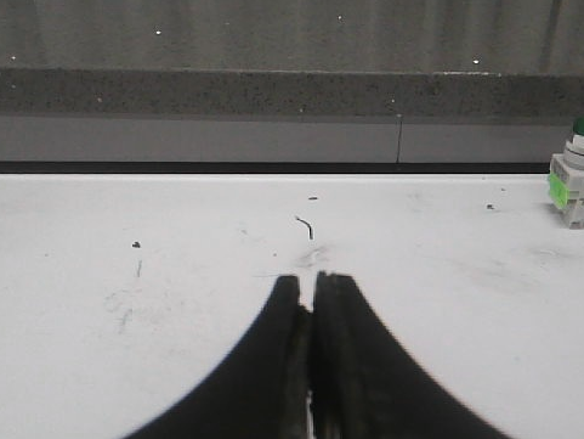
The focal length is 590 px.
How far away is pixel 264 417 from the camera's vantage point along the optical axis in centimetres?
7.1

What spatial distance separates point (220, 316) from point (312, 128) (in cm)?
21.0

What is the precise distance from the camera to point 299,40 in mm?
567

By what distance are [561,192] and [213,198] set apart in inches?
10.87

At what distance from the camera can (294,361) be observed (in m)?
0.091

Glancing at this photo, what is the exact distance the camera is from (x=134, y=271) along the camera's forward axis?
413 mm

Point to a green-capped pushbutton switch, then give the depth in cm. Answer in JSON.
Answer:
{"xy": [582, 173], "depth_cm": 43.3}

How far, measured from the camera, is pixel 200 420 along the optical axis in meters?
0.070

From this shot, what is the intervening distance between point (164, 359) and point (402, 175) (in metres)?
0.281

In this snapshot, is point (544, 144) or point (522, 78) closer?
point (522, 78)

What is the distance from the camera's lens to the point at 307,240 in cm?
44.6

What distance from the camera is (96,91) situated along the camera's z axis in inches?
19.51

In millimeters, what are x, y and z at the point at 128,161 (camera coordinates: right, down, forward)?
(-146, -52, 538)

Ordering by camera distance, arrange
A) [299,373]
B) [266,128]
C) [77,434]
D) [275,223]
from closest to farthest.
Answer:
[299,373], [77,434], [275,223], [266,128]

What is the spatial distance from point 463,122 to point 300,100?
144 mm

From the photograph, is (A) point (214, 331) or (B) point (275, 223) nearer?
(A) point (214, 331)

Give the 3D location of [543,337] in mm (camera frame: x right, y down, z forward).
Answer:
(151, 70, 358)

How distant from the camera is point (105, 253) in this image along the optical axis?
0.431 metres
